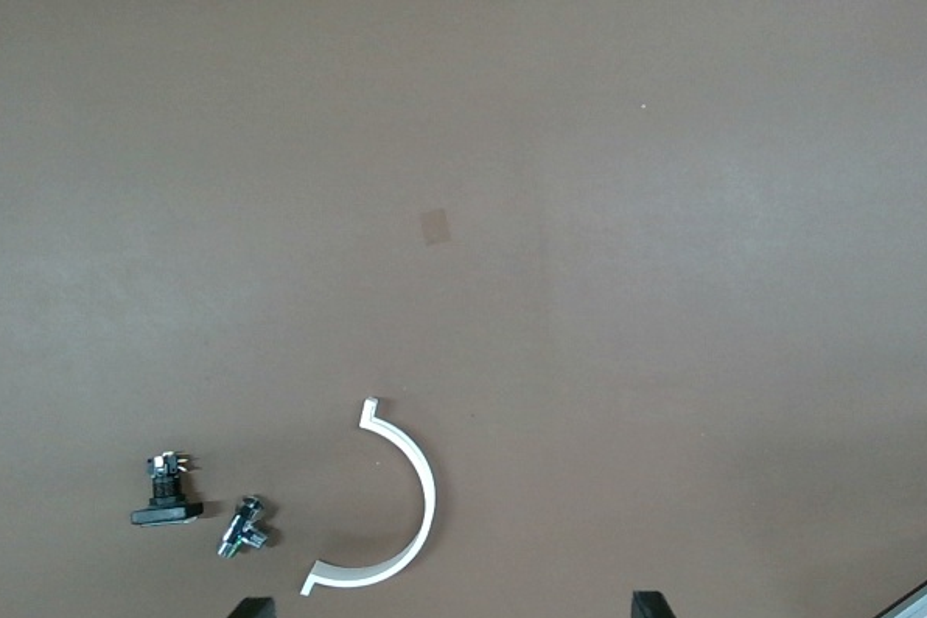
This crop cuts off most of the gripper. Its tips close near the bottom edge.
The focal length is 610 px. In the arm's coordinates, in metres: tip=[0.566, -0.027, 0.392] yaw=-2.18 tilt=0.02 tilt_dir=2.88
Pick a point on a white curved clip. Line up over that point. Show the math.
White curved clip: at (325, 575)
Spot straight below the gripper: (480, 399)
Offset right in the image ≈ -0.148 m
Offset up in the image ≈ -0.162 m
Image right, in the arm's axes = (cos(yaw), sin(yaw)) = (cos(-2.18), sin(-2.18)) = (-0.572, -0.820)
Image up, in the arm's axes = (-sin(yaw), cos(yaw)) = (0.820, -0.572)
Move = offset right · image right + offset up · image up = -0.148 · (-0.572, -0.820) + (-0.162) · (0.820, -0.572) = (-0.048, 0.214) m
New position = tip + move = (0.566, -0.027) + (-0.048, 0.214) = (0.518, 0.187) m
Length of the move = √((-0.048)² + 0.214²) = 0.219 m
Lined up before the move (within 0.02 m)? 0.219 ≥ 0.02, so no
